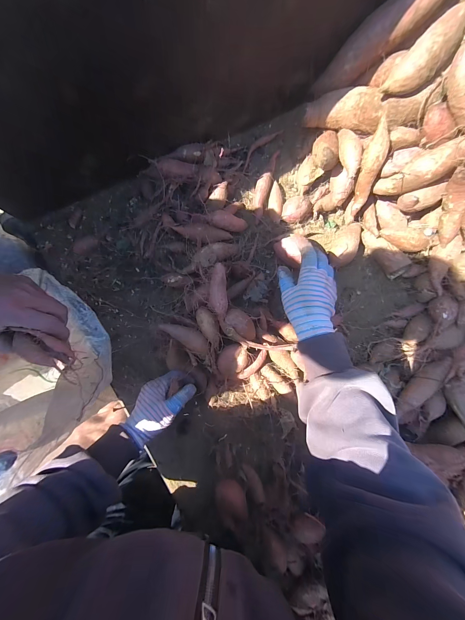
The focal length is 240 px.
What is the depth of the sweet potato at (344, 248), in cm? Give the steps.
Edge pixels: (357, 222), (334, 268)
Real size ≈ 9.9 cm
Apparent size = √((357 - 334)² + (268 - 222)²) = 51 px
Depth = focal length × real size / apparent size = 240 × 9.9 / 51 = 46.6 cm
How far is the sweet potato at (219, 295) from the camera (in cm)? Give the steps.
Edge pixels: (219, 262), (219, 319)
Real size ≈ 9.3 cm
Apparent size = 319 - 262 = 57 px
Depth = focal length × real size / apparent size = 240 × 9.3 / 57 = 39.2 cm
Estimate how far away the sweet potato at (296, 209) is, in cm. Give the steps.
Edge pixels: (282, 209), (312, 209)
Real size ≈ 5.7 cm
Apparent size = 312 - 282 = 30 px
Depth = focal length × real size / apparent size = 240 × 5.7 / 30 = 45.6 cm
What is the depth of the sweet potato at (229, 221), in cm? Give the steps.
Edge pixels: (208, 215), (246, 228)
Real size ≈ 7.4 cm
Apparent size = √((246 - 208)² + (228 - 215)²) = 40 px
Depth = focal length × real size / apparent size = 240 × 7.4 / 40 = 44.4 cm
